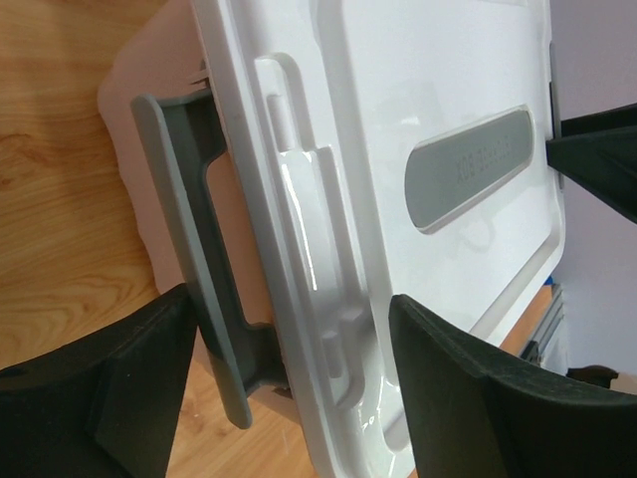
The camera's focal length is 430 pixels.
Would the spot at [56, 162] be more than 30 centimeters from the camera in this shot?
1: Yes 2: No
2
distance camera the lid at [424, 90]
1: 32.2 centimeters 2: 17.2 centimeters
2
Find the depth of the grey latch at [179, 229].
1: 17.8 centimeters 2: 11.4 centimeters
2
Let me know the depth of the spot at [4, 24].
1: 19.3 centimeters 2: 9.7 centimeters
1
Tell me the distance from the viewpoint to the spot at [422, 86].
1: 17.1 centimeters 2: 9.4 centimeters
1
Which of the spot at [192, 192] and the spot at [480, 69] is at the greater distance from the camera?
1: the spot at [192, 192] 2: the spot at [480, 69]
2
